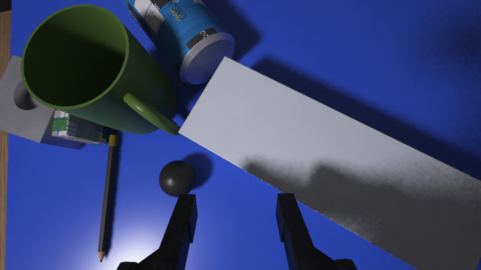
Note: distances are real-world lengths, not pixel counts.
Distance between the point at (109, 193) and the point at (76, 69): 126 mm
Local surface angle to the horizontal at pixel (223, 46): 90°
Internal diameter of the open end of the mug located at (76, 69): 78 mm
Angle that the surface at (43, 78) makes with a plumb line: 0°
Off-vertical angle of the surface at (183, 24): 87°
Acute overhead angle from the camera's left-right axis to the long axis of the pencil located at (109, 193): 90°
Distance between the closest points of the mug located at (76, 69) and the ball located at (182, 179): 25 mm
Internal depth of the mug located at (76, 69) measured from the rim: 98 mm
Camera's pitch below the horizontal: 78°
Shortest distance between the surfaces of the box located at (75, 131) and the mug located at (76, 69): 6 mm
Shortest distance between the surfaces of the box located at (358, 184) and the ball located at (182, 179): 21 mm
